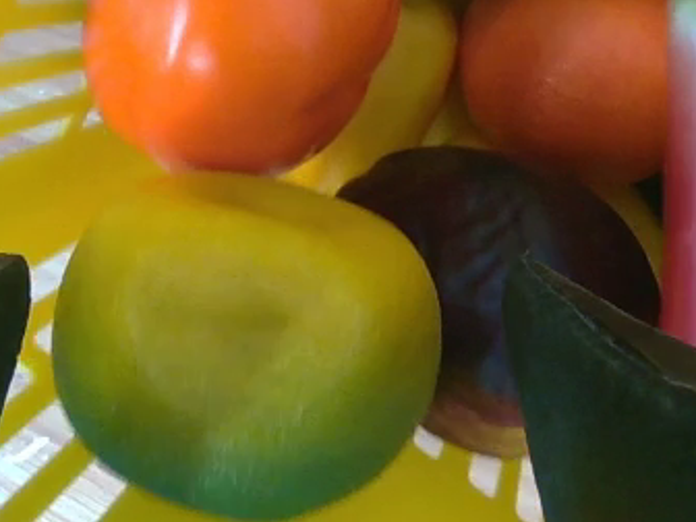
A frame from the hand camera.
Prompt: Is the spot at (506, 413) located more distant from the camera compared to the spot at (63, 193)? Write 1 for yes and 0 for no.
Response: 0

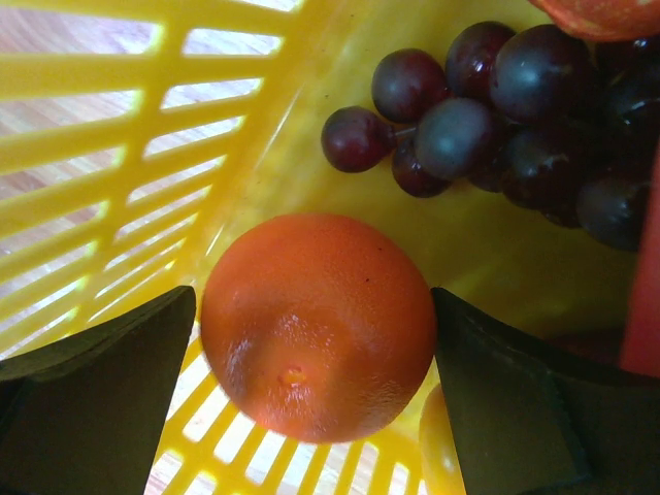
Prompt: Is the spot at (390, 282) located more distant from the camera compared to the spot at (650, 162)? Write 1 for yes and 0 for no.
Response: 1

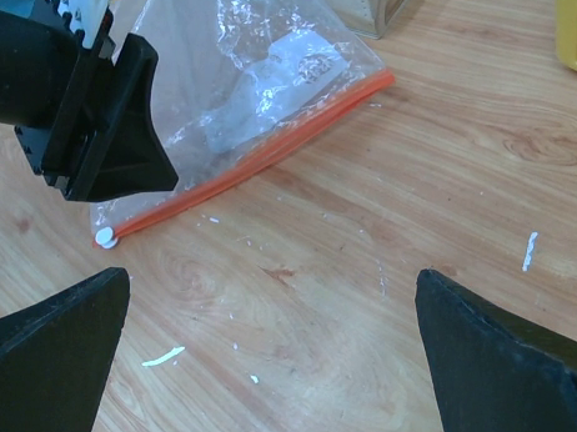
Prompt: Is the spot at (136, 290) located more distant from the camera compared to the spot at (109, 40)? Write 1 for yes and 0 for no.
Response: 1

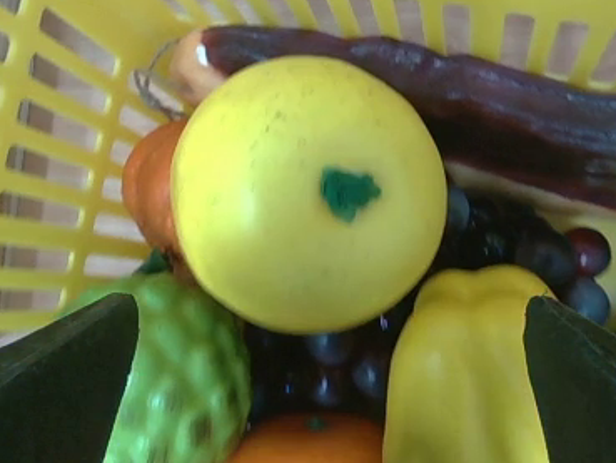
Prompt: Is the spot at (274, 233) located more distant from the camera compared to the spot at (34, 418)? Write 1 for yes and 0 for no.
Response: 1

